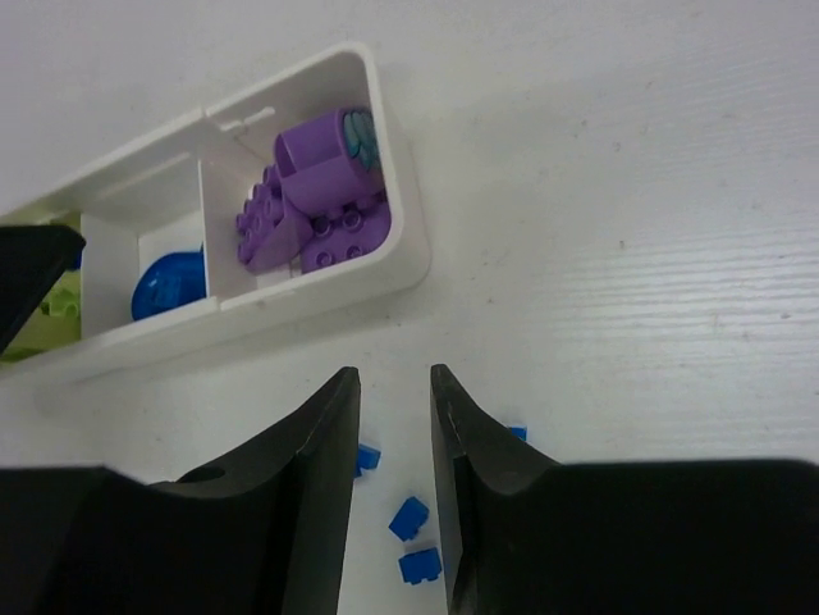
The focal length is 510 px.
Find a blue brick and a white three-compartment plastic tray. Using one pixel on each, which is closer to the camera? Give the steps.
Blue brick: pixel (413, 513), depth ≈ 21.7 cm
White three-compartment plastic tray: pixel (169, 192), depth ≈ 27.6 cm
Compare the depths: 21.7 < 27.6
Answer: blue brick
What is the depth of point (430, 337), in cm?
23.5
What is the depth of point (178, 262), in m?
0.281
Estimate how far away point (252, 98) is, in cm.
22.3
